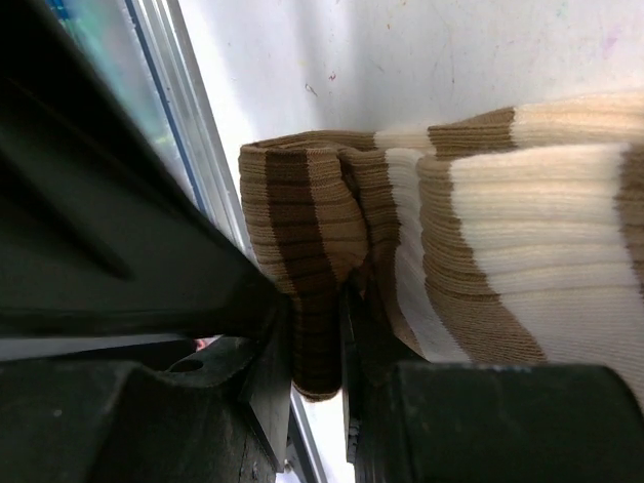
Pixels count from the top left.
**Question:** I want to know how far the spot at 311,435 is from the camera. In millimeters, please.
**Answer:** 356 mm from the camera.

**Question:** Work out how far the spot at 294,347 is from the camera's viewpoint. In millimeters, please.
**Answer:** 126 mm or so.

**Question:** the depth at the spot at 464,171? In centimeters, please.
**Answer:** Somewhere near 7.8 cm.

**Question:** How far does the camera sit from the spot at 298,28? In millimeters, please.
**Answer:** 129 mm from the camera.

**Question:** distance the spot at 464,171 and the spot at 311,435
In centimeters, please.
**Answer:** I get 33.7 cm.

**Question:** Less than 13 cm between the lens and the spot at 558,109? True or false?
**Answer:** true

